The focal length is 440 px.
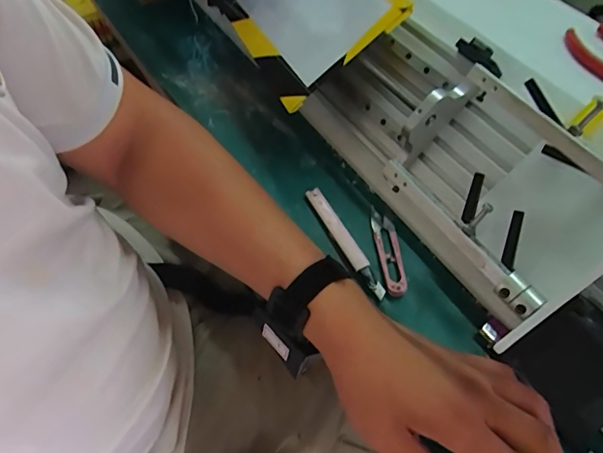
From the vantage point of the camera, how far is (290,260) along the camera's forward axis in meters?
0.347

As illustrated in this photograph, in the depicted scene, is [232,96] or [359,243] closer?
[359,243]

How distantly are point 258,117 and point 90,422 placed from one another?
361 millimetres

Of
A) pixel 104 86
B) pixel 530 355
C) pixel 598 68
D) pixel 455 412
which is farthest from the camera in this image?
pixel 598 68

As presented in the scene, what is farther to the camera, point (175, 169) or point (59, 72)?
point (175, 169)

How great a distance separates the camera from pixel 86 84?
1.033 feet

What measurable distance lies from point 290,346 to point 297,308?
0.052 meters

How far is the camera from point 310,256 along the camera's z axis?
0.356 metres

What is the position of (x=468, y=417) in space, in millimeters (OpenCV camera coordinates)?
(110, 125, 288)

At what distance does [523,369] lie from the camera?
9.86 inches

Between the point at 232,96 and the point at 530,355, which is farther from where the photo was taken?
the point at 232,96

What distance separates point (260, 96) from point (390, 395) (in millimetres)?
386

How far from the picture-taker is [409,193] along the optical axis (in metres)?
0.318

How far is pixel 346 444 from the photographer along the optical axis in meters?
1.022

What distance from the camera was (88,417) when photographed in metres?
0.302

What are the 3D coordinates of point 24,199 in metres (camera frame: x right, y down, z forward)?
(-0.157, -0.015, 0.248)

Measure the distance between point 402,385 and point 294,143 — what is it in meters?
0.296

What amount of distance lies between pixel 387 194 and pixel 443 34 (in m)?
0.158

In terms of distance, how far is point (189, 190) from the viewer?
13.80 inches

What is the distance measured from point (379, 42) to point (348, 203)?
6.42 inches

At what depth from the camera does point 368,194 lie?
469mm

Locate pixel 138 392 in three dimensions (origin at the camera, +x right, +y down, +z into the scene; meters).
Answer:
(-0.133, 0.135, 0.359)

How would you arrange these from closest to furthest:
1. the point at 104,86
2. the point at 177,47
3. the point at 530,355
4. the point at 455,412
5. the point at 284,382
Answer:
the point at 530,355 → the point at 455,412 → the point at 104,86 → the point at 284,382 → the point at 177,47
